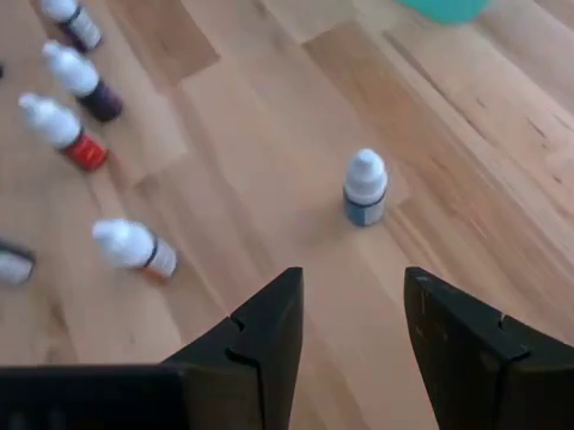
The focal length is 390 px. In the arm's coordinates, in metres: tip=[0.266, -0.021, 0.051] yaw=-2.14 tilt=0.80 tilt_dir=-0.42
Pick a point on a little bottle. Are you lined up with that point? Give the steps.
Little bottle: pixel (53, 120)
Where the gripper would land if lowered vertically: (363, 320)
Offset right in the image ≈ -0.136 m
Offset up in the image ≈ 0.085 m
Image right, in the arm's axes = (cos(yaw), sin(yaw)) = (cos(-2.14), sin(-2.14)) = (-0.539, -0.842)
Image up, in the arm's axes = (-sin(yaw), cos(yaw)) = (0.842, -0.539)
Move = offset right * image right + offset up * image up = -0.136 * (-0.539, -0.842) + 0.085 * (0.842, -0.539) = (0.145, 0.069) m
New position = tip + move = (0.266, -0.021) + (0.145, 0.069) = (0.411, 0.048) m
Distance to move = sqrt(0.145^2 + 0.069^2) = 0.161 m
Lined up (within 0.02 m)? 0.161 >= 0.02, so no
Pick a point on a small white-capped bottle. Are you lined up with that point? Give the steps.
Small white-capped bottle: pixel (366, 184)
Where the gripper would land if lowered vertically: (363, 320)
Offset right in the image ≈ 0.005 m
Offset up in the image ≈ 0.046 m
Image right, in the arm's axes = (cos(yaw), sin(yaw)) = (cos(-2.14), sin(-2.14)) = (-0.539, -0.842)
Image up, in the arm's axes = (-sin(yaw), cos(yaw)) = (0.842, -0.539)
Move = offset right * image right + offset up * image up = 0.005 * (-0.539, -0.842) + 0.046 * (0.842, -0.539) = (0.036, -0.029) m
New position = tip + move = (0.266, -0.021) + (0.036, -0.029) = (0.302, -0.050) m
Distance to move = sqrt(0.036^2 + (-0.029)^2) = 0.046 m
Lined up (within 0.02 m)? 0.046 >= 0.02, so no
